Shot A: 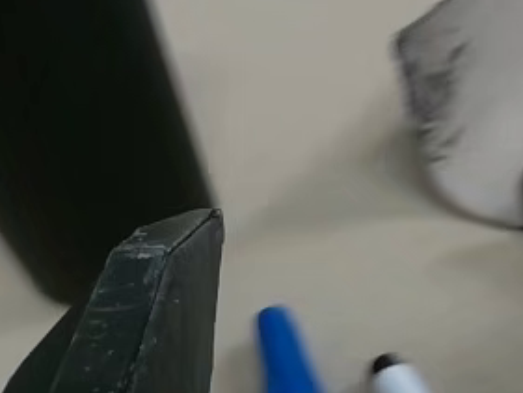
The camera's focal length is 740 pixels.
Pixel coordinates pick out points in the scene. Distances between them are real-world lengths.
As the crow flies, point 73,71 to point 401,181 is 0.096 m.
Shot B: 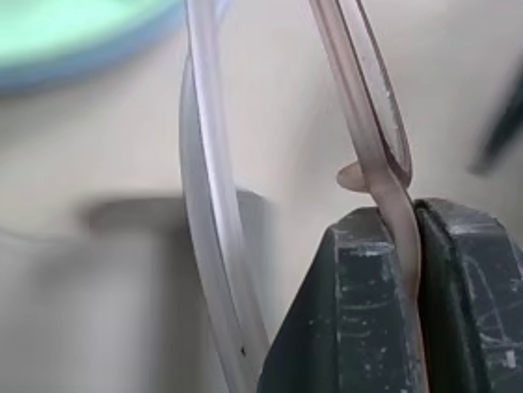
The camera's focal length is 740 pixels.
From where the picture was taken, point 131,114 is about 0.265 m away.
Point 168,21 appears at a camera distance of 0.272 m.
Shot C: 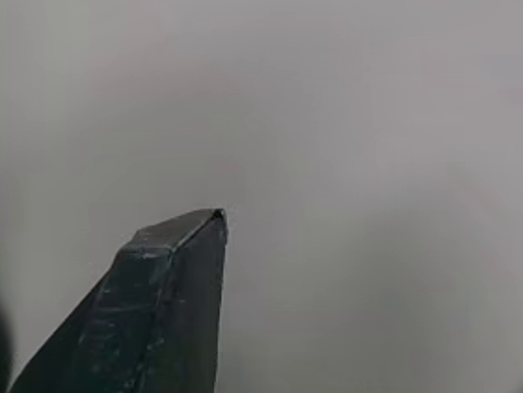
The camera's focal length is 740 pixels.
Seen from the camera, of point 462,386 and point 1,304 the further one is point 1,304.
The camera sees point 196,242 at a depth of 0.085 m.
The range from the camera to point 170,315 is 0.073 m.
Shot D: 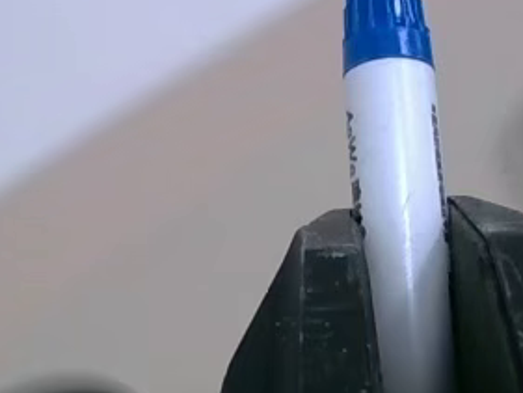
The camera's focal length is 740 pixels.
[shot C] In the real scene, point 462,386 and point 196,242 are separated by 0.089 m, point to point.
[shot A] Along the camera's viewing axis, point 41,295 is 0.210 m out.
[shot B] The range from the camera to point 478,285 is 0.073 m.
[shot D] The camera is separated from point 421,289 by 0.085 m.
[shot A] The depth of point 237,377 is 0.168 m.
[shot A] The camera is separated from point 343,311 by 0.175 m.
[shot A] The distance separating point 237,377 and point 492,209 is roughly 0.078 m.
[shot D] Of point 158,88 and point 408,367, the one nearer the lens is point 408,367.
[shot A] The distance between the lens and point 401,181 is 0.209 m.
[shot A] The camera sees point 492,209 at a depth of 0.189 m.
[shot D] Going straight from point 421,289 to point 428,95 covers 0.029 m.
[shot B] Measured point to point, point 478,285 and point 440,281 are 0.005 m apart.
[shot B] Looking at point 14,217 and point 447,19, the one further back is point 447,19.
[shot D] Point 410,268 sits 0.086 m from the camera.
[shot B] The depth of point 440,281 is 0.078 m.
